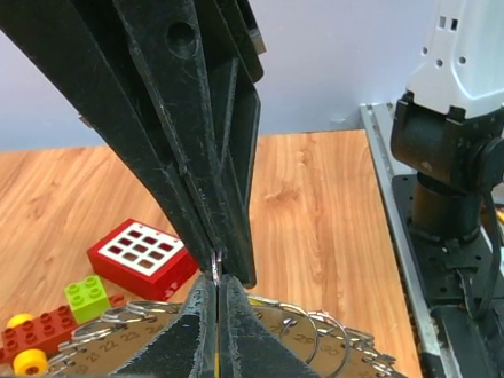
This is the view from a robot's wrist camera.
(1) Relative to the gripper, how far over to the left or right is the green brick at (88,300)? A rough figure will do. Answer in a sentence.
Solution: Compared with the fingertips, the green brick at (88,300) sits off to the side by 0.12 m to the left.
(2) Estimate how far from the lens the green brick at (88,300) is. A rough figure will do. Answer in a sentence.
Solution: The distance from the camera to the green brick at (88,300) is 0.43 m.
